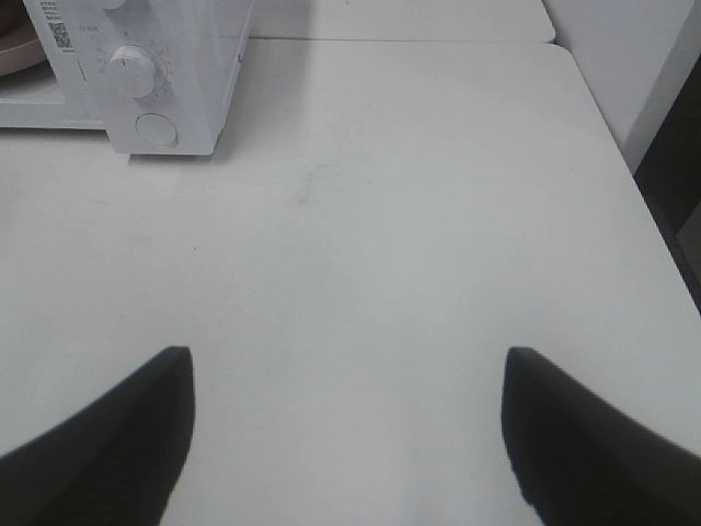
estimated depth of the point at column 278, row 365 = 39.2 centimeters
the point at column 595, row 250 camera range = 47.1 centimeters
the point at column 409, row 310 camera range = 42.5 centimeters
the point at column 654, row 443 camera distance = 8.2 centimeters
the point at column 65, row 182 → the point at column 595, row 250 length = 48.0 centimeters
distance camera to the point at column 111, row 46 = 43.4 centimeters
